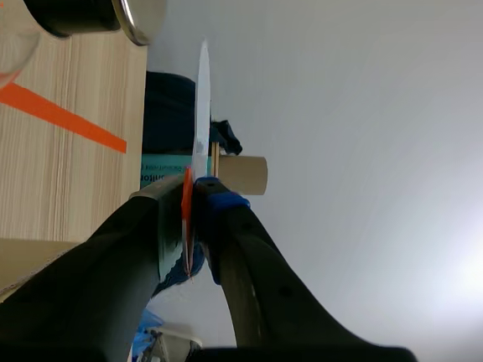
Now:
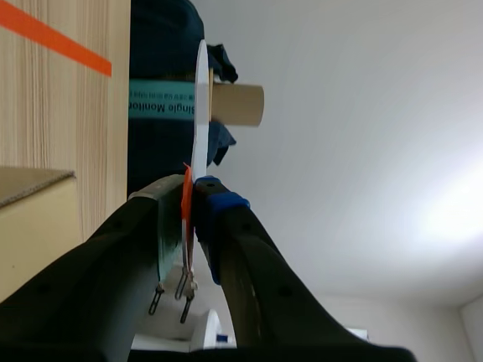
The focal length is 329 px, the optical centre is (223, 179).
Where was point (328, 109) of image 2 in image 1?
[331, 174]
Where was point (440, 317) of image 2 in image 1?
out of view
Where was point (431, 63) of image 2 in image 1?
[425, 129]
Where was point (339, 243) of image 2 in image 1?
[354, 311]
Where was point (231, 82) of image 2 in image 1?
[236, 154]
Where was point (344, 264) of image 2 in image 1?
[361, 334]
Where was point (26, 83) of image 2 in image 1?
[52, 163]
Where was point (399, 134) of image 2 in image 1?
[403, 197]
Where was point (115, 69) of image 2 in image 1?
[129, 146]
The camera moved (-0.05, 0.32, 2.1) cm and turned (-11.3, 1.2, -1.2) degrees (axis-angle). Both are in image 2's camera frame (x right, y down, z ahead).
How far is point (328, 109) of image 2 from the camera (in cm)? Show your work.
In image 1: (331, 174)
Lens distortion: small
Without the rotation = (331, 174) rotated by (11.3, -1.2, 1.2) degrees = (326, 111)
Disparity in x = 326 - 328 = -2 px, too small to triangulate
Depth by eye ≈ 105.4 cm
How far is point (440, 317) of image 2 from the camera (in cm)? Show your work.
In image 1: out of view, so can't triangulate
Depth by eye ≈ 207.0 cm
